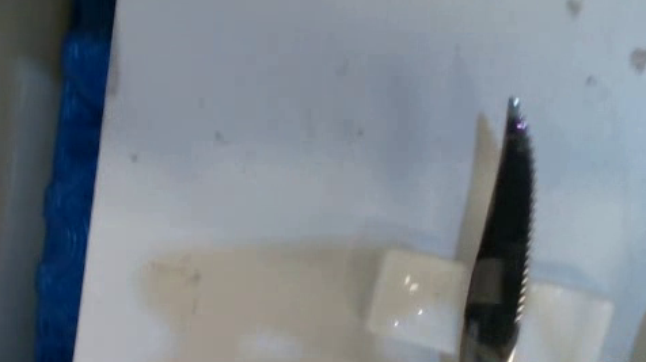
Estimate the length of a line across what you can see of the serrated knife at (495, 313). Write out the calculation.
Real size: about 1.8 cm
Edges: (464, 309), (520, 317)
Apparent size = sqrt((520 - 464)^2 + (317 - 309)^2) = 57 px
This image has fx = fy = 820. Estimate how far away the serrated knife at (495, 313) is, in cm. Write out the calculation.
Depth = focal length * real size / apparent size = 820 * 1.8 / 57 = 25.9 cm
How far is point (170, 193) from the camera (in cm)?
31.0
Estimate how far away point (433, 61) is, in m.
0.28
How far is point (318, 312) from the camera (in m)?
0.30
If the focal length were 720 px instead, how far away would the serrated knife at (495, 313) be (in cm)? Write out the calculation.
Depth = focal length * real size / apparent size = 720 * 1.8 / 57 = 22.7 cm
